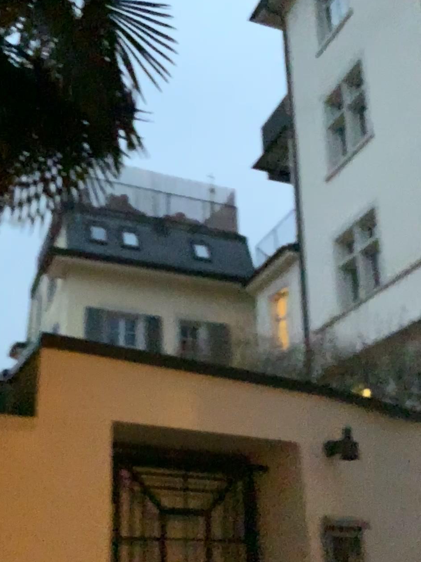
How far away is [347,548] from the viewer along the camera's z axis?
14.5 feet

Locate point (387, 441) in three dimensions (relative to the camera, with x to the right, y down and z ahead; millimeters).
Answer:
(1217, 1101, 4841)

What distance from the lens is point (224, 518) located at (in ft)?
14.9

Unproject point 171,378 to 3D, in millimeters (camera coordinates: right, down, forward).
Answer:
(-232, 571, 4180)

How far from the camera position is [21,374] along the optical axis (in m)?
3.74

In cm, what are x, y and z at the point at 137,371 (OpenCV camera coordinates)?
(-42, 52, 408)

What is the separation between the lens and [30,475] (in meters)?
3.48

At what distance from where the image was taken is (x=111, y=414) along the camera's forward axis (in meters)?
3.84

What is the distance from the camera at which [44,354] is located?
3.84 meters

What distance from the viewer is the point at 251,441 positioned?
177 inches

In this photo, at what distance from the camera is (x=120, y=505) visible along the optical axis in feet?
13.7

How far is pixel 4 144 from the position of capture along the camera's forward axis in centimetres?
328

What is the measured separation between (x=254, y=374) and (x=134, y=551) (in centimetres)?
133
